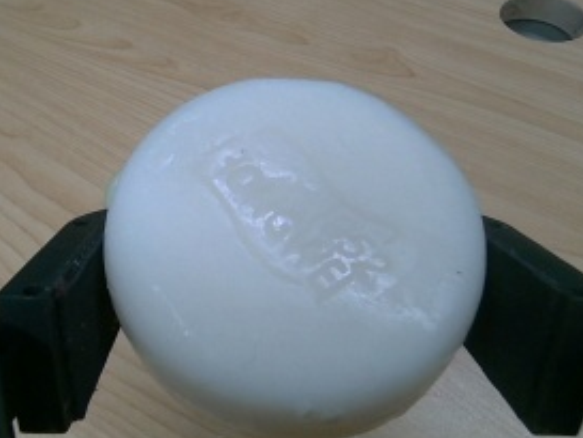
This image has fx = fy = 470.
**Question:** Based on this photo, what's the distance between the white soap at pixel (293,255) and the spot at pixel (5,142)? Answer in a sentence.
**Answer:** The distance separating the white soap at pixel (293,255) and the spot at pixel (5,142) is roughly 24.1 cm.

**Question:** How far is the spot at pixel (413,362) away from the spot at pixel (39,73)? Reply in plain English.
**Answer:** Straight-line distance, the spot at pixel (413,362) to the spot at pixel (39,73): 29.5 cm.

